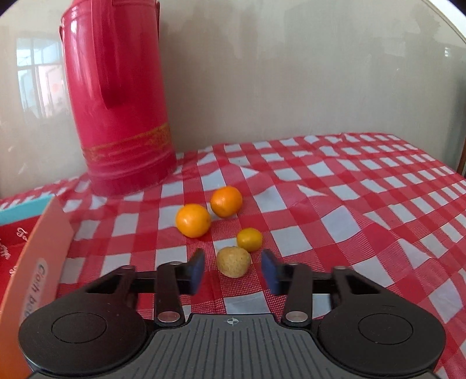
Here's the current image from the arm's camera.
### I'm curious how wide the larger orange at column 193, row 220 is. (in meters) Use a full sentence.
The span of the larger orange at column 193, row 220 from edge to edge is 0.034 m.

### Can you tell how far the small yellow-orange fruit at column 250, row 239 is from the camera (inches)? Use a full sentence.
Relative to the camera, the small yellow-orange fruit at column 250, row 239 sits at a depth of 7.0 in.

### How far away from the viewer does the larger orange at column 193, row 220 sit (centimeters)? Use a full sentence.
The z-distance from the camera to the larger orange at column 193, row 220 is 19.3 cm.

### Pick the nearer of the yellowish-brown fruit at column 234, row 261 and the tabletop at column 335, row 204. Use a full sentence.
Comparing how far the yellowish-brown fruit at column 234, row 261 and the tabletop at column 335, row 204 are from the camera, the nearer is the yellowish-brown fruit.

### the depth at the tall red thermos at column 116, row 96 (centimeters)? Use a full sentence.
Looking through the camera, the tall red thermos at column 116, row 96 is about 20.7 cm away.

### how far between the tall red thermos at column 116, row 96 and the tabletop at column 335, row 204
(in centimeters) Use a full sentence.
Taking depth into account, the tall red thermos at column 116, row 96 and the tabletop at column 335, row 204 are 27.5 cm apart.

